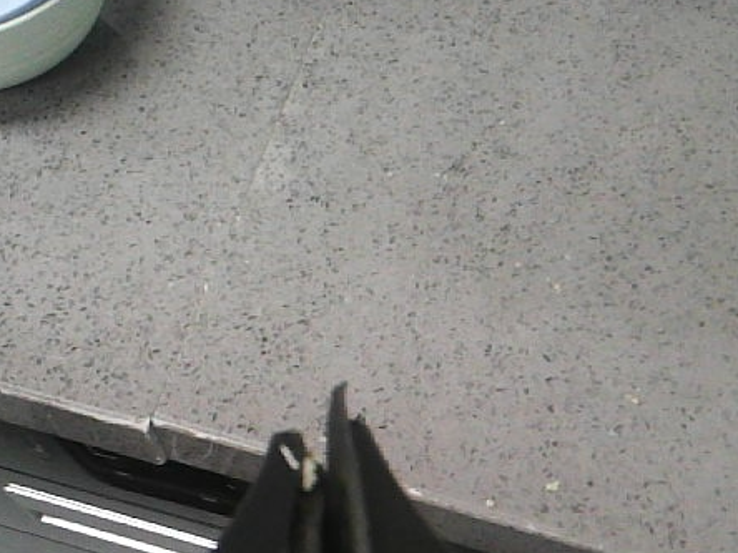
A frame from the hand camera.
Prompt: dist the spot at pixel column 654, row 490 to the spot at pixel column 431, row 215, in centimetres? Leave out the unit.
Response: 12.9

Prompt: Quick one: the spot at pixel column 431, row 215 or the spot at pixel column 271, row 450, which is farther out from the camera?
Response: spot at pixel column 431, row 215

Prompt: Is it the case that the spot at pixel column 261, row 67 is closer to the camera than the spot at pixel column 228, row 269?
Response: Nope.

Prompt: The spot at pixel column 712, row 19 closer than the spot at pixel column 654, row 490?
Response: Nope.

